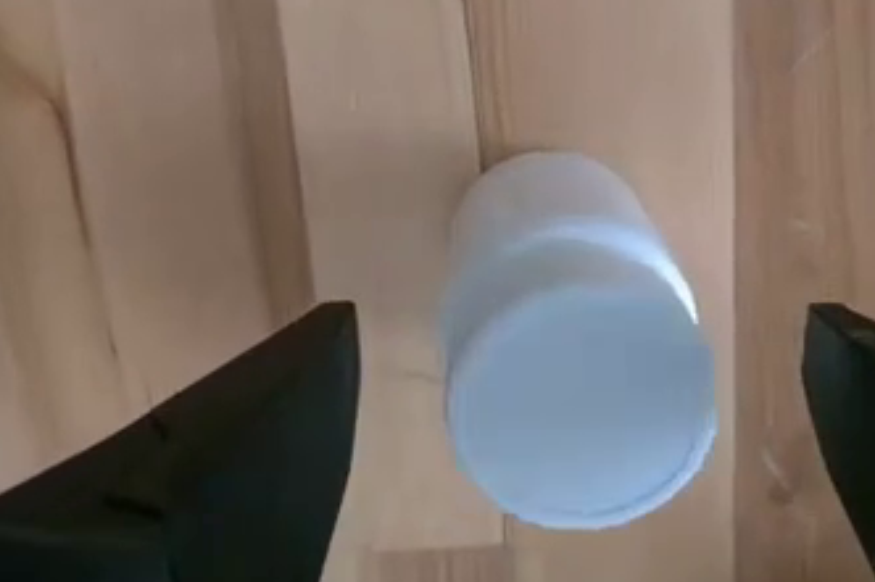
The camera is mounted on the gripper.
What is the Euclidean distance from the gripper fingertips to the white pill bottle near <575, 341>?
3 millimetres.
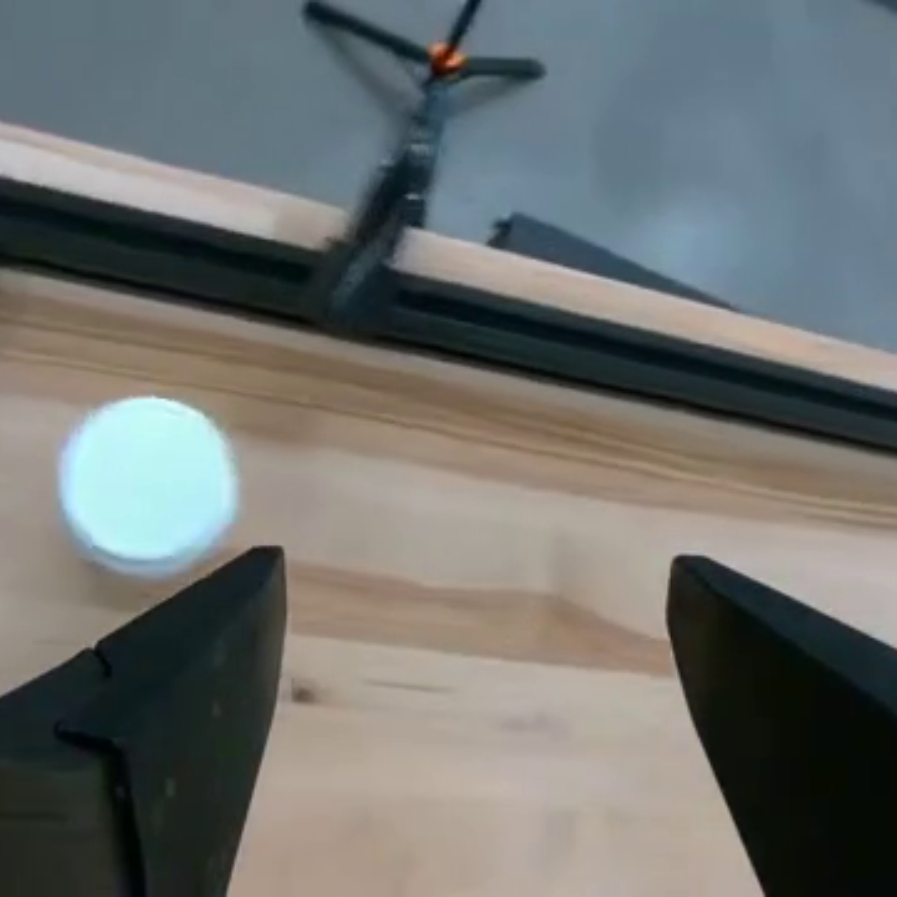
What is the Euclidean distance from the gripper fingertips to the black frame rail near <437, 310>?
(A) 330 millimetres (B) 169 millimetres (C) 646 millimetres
(B) 169 millimetres
